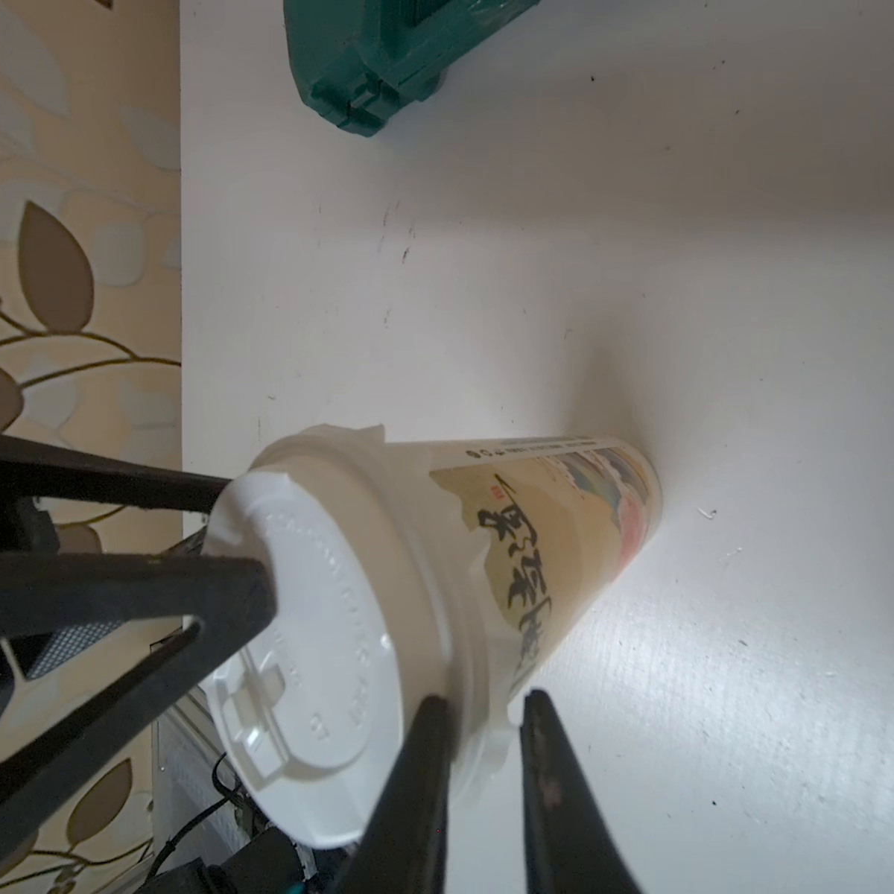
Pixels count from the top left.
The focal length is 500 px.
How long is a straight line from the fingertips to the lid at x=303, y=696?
The lid at x=303, y=696 is 1.9 in away.

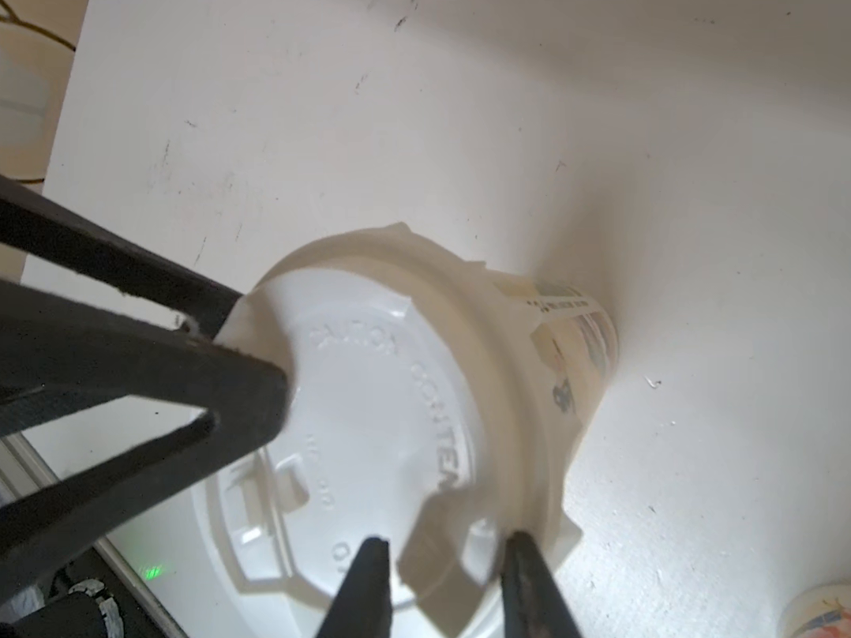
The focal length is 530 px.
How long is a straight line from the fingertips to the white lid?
The white lid is 0.8 in away.

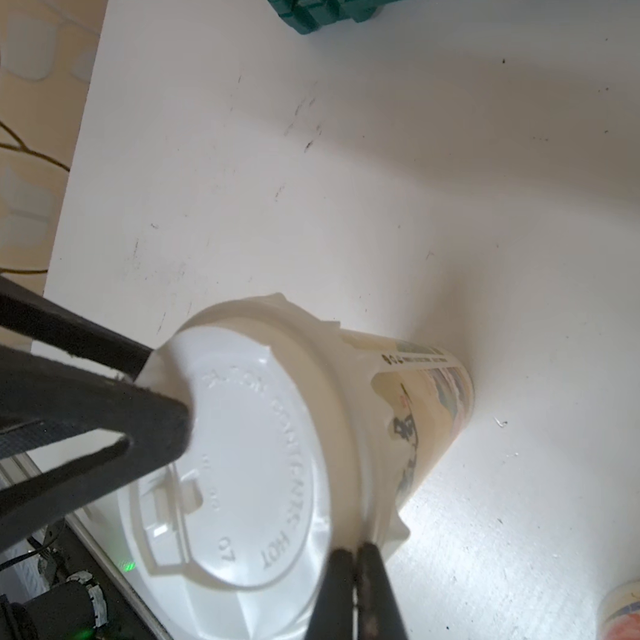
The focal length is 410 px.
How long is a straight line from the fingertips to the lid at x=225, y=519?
The lid at x=225, y=519 is 1.9 in away.

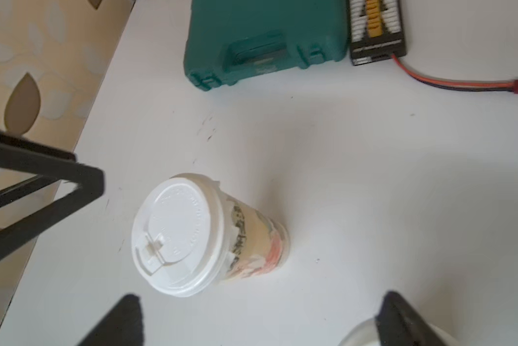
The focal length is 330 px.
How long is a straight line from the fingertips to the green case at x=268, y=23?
The green case is 16.3 in away.

